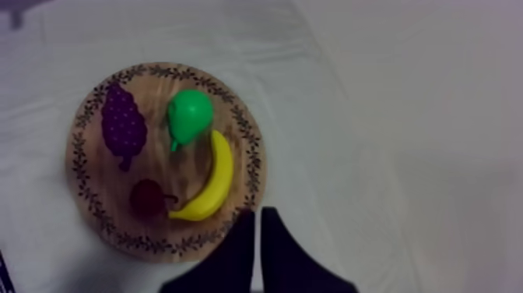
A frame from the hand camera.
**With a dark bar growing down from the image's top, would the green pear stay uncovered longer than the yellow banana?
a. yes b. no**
b

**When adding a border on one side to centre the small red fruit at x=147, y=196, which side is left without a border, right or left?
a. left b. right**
b

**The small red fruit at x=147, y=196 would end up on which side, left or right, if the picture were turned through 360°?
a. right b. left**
b

